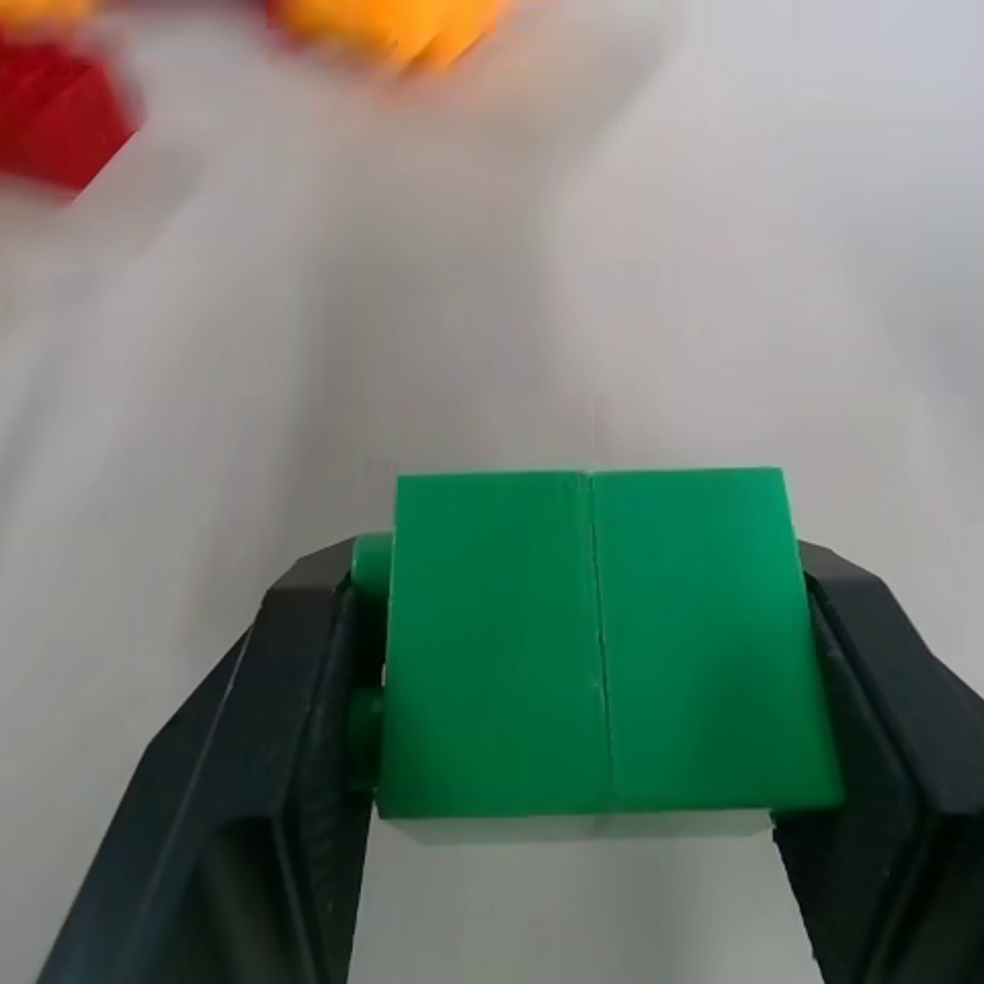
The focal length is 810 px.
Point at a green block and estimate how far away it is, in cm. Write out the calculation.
Pixel: (714, 675)
Opposite edges: (705, 471), (728, 807)
Apparent size = √((728 − 705)² + (807 − 471)²) = 337 px
True size ≈ 3.1 cm
Distance = focal length × true size ÷ apparent size = 810 × 3.1 ÷ 337 = 7.5 cm
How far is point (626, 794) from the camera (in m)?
0.068
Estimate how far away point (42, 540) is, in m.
0.140
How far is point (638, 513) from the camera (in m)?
0.079
